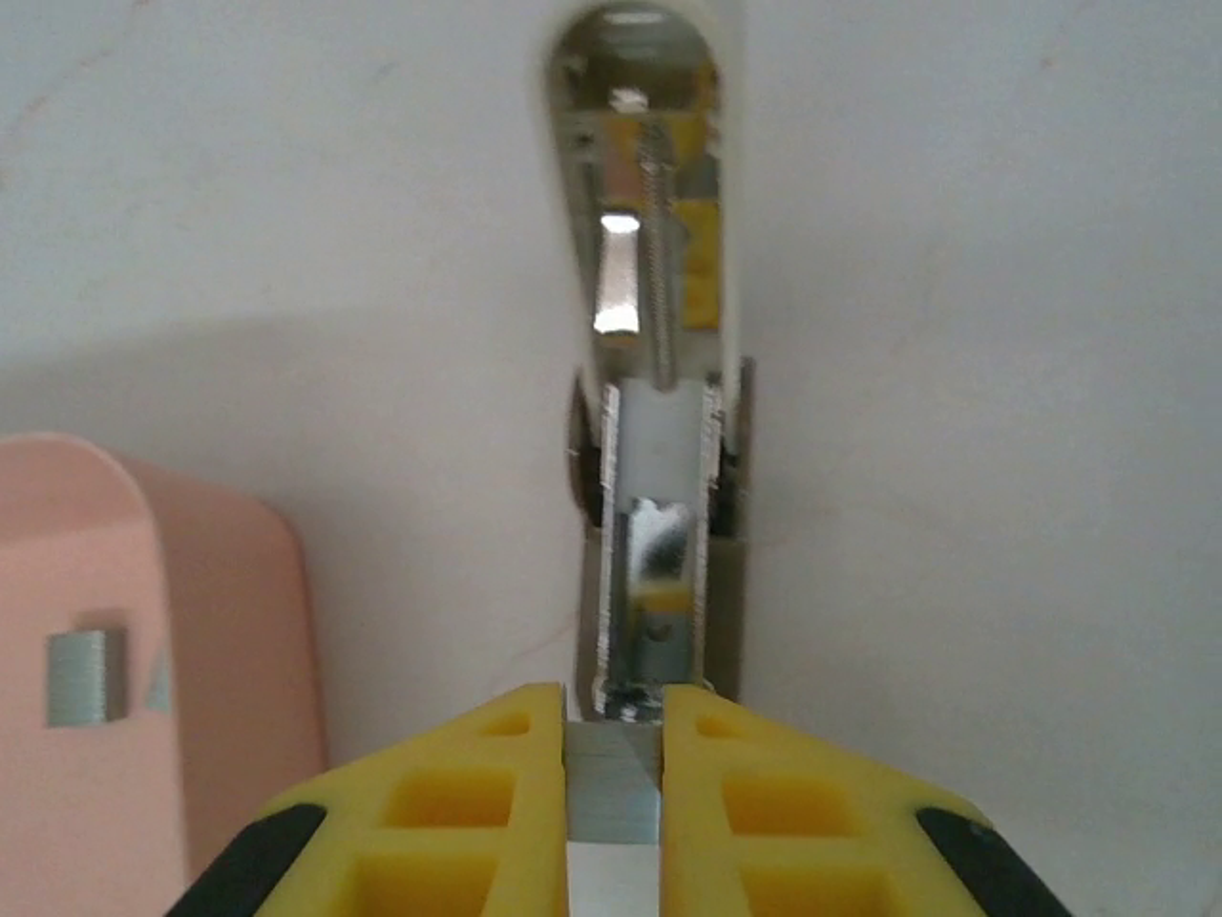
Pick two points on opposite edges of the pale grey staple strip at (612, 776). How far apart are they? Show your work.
Actual span ≈ 1.3 cm
Edge pixels: (612, 723), (612, 843)
Apparent span = 843 − 723 = 120 px
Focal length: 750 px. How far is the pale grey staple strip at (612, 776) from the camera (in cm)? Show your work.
Distance = focal length × actual span / apparent span = 750 × 1.3 / 120 = 8.1 cm
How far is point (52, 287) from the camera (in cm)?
16.0
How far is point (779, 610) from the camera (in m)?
0.126
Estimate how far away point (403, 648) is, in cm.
13.6
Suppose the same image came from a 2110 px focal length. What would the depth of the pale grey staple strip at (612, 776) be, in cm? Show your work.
Distance = focal length × actual span / apparent span = 2110 × 1.3 / 120 = 22.9 cm
